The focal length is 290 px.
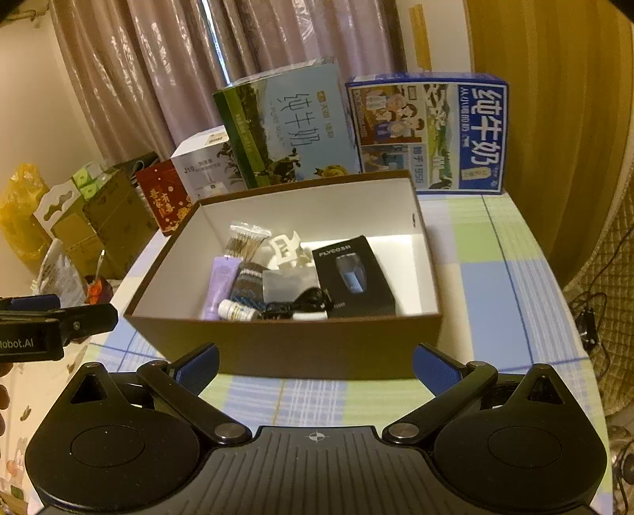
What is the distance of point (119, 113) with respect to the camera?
125.6cm

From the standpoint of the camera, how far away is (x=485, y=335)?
309mm

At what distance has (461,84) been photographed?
0.361 m

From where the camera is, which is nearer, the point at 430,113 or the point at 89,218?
the point at 430,113

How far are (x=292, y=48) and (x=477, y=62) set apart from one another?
958 millimetres

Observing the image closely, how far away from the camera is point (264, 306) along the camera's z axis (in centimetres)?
39.4

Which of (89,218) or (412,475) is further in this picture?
(89,218)

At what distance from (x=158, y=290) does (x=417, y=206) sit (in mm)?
344

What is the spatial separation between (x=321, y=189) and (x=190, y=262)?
0.229 meters

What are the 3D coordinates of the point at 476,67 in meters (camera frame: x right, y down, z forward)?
(0.302, -0.390, 0.397)

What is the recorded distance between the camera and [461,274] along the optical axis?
38.0 centimetres

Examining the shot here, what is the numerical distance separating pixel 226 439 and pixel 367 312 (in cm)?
27.7

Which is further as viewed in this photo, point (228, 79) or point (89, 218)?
point (228, 79)

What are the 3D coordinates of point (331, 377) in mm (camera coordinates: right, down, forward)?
(17, 115, 315)

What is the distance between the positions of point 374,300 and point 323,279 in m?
0.073

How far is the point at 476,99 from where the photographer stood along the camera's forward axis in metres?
0.370

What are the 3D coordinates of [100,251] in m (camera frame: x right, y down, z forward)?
(-0.889, -0.091, 0.978)

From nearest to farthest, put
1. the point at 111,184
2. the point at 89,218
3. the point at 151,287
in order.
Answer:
the point at 151,287 < the point at 89,218 < the point at 111,184

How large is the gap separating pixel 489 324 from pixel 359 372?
0.174 m

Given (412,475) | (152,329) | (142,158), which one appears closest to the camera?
(412,475)

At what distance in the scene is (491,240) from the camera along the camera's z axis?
41.0cm

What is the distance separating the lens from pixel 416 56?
71.3 centimetres

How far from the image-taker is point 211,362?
114mm
